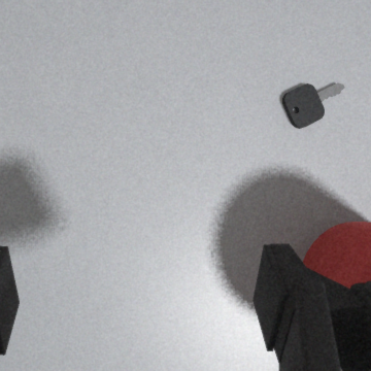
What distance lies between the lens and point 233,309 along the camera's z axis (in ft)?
0.80

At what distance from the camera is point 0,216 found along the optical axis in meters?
0.21

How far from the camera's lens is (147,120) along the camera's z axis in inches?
9.23

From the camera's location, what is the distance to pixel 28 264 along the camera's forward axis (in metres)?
0.21

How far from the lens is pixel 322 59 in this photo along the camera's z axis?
27.3 centimetres

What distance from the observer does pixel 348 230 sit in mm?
251

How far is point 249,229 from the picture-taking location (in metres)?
0.25

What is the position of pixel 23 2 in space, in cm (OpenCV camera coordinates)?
(-7.9, -8.9, 21.7)

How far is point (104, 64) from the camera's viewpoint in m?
0.23

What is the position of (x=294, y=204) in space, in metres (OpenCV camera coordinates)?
(0.060, 0.011, 0.261)

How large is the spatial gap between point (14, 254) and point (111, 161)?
0.06m

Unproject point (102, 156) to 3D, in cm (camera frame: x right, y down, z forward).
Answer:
(-4.1, -1.5, 22.6)

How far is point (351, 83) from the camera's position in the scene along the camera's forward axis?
27.9cm
